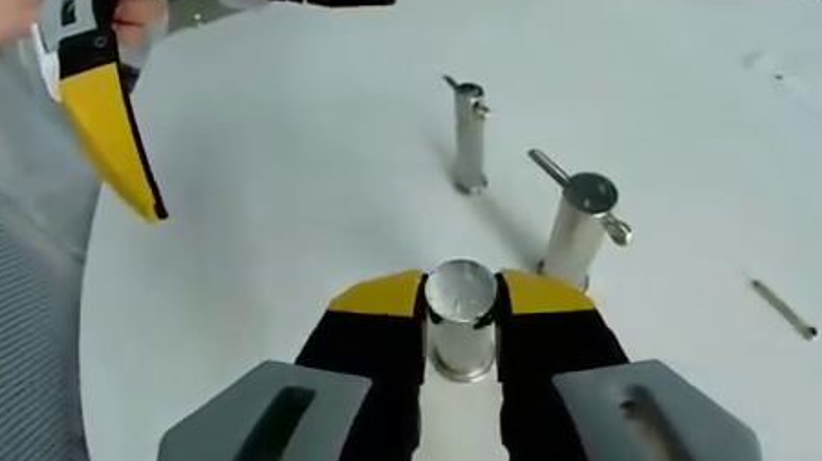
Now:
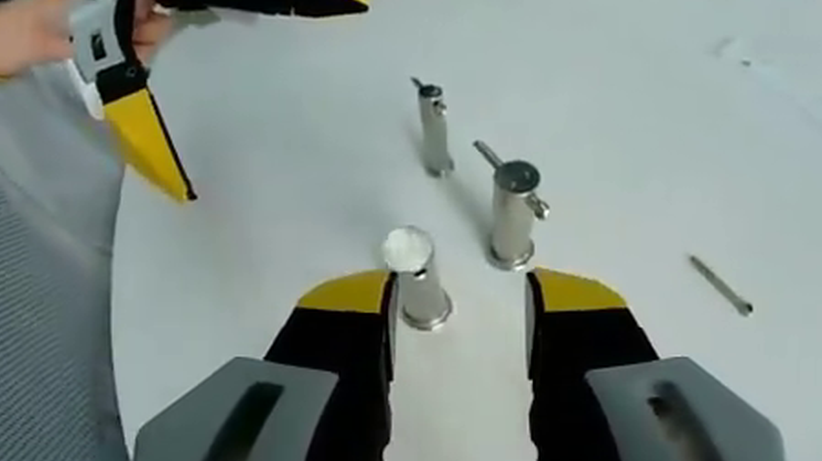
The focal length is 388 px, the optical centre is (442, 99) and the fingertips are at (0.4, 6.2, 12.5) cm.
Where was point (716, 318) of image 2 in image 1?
[778, 343]
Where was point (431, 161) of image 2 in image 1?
[460, 177]
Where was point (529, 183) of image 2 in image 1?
[607, 202]
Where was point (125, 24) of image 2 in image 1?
out of view
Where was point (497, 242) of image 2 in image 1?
[549, 273]
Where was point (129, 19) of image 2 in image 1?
out of view
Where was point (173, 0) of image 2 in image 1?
out of view
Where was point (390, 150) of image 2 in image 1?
[413, 164]
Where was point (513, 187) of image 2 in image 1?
[586, 206]
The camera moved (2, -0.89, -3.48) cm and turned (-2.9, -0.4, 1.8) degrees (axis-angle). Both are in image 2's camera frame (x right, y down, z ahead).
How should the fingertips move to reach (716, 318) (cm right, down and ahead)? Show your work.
In image 1: (778, 343)
Lens distortion: too large to triangulate
Depth by eye ≈ 14.0 cm
Right of the camera ≈ 14.3 cm
Down from the camera ≈ 11.5 cm
From the fingertips = (right, down, depth) − fingertips = (14.3, 11.5, 14.0) − (0.4, 6.2, 12.5) = (13.9, 5.3, 1.5) cm
If I closed now, would that point be between the fingertips? no
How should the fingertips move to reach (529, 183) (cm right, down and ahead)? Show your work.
In image 1: (607, 202)
Lens distortion: too large to triangulate
Depth by eye ≈ 15.2 cm
Right of the camera = (x − centre x) × depth / focal length = (529 − 442) × 15.2 / 388 = 3.4 cm
Down from the camera = (y − centre y) × depth / focal length = (183 − 99) × 15.2 / 388 = 3.3 cm
From the fingertips = (right, down, depth) − fingertips = (3.4, 3.3, 15.2) − (0.4, 6.2, 12.5) = (3.0, -2.9, 2.7) cm
If I closed now, would that point be between the fingertips? no
